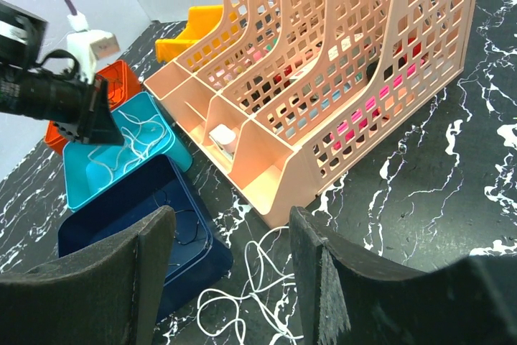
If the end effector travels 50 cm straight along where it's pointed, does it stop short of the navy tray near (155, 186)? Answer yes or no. no
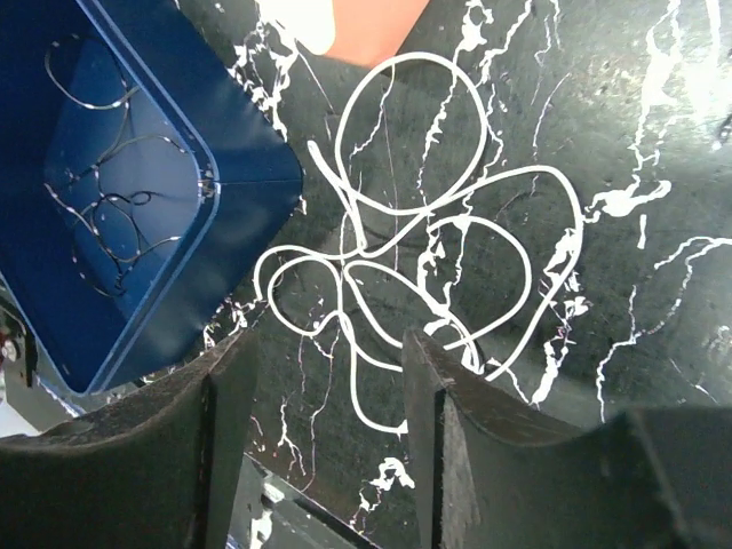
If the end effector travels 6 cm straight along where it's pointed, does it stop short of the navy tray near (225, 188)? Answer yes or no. yes
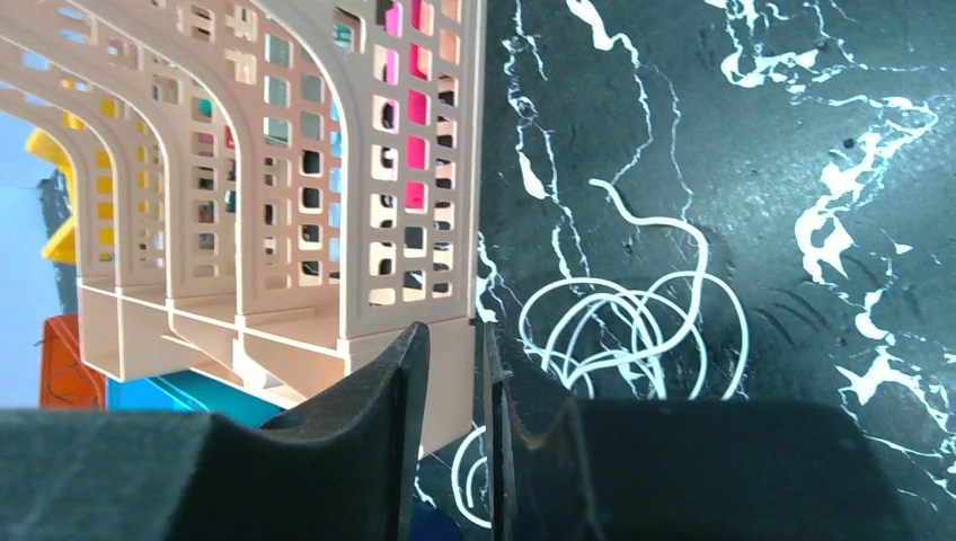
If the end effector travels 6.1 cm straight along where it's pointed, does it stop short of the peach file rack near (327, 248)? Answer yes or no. yes
